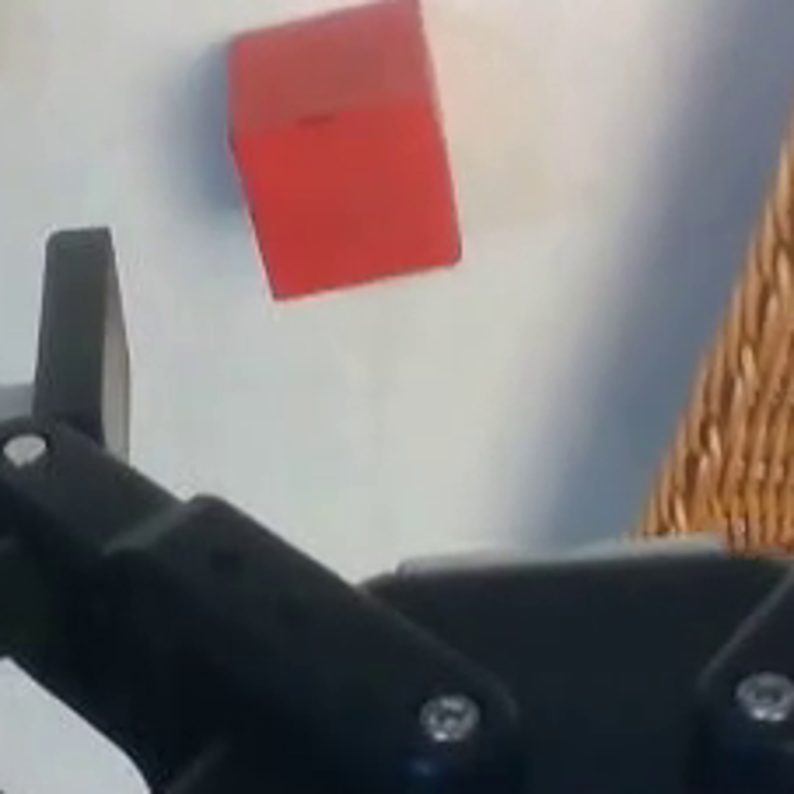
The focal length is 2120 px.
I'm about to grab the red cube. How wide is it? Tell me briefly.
Approximately 4.8 cm.
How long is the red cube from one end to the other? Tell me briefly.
Maybe 6.7 cm.
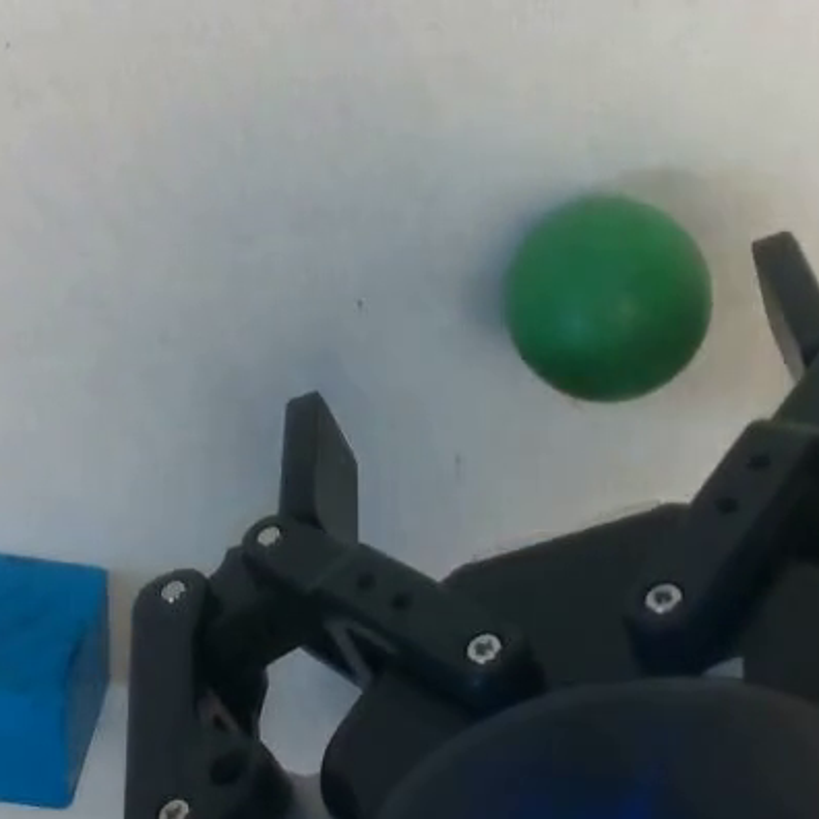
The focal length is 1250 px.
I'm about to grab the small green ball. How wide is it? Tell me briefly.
Approximately 4.1 cm.
